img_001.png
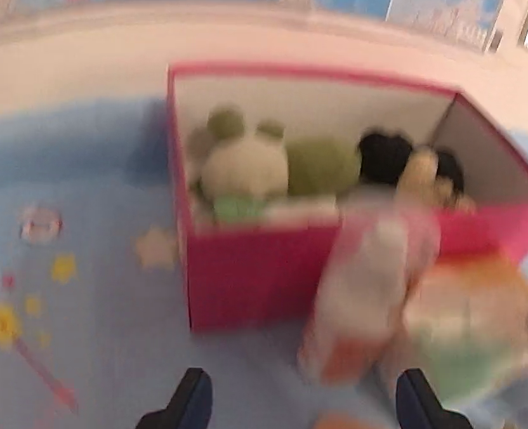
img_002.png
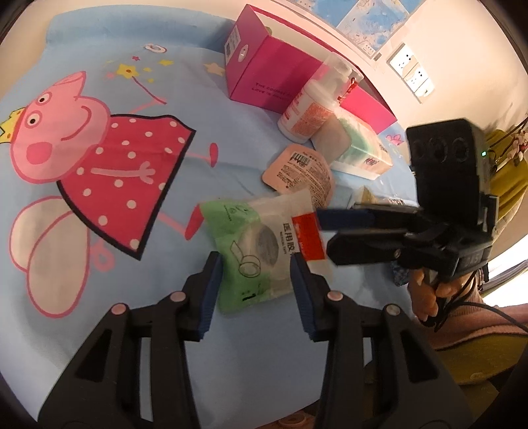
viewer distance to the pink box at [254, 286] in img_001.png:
20.8 cm
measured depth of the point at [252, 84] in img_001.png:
30.8 cm
